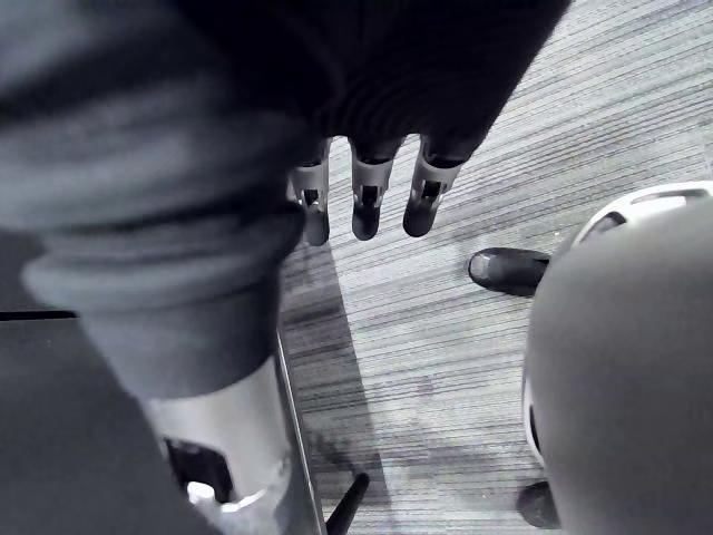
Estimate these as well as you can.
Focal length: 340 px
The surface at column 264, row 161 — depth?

5 centimeters

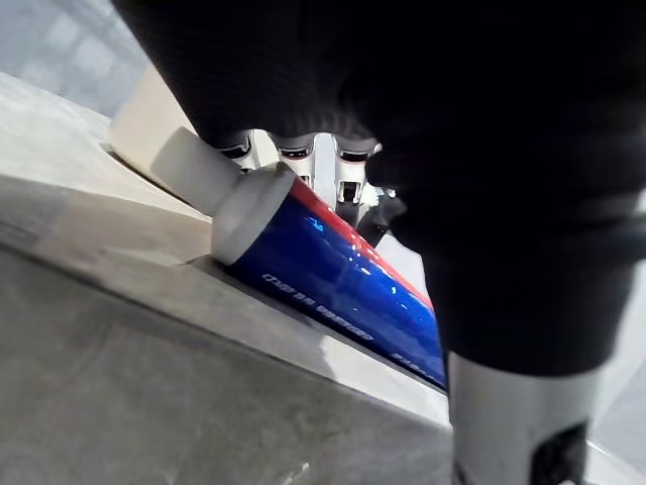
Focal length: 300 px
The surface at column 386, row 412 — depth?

8 centimeters

